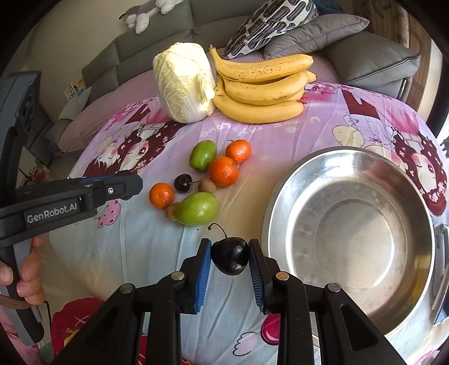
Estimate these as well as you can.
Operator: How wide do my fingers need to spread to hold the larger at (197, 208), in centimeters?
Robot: 4 centimeters
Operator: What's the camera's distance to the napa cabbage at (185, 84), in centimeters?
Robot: 23 centimeters
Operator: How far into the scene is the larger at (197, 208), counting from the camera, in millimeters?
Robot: 194 millimeters
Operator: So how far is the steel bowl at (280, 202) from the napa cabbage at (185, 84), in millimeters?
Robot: 232 millimeters
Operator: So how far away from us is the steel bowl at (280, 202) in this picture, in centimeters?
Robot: 18 centimeters
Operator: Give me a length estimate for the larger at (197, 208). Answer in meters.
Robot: 0.05 meters
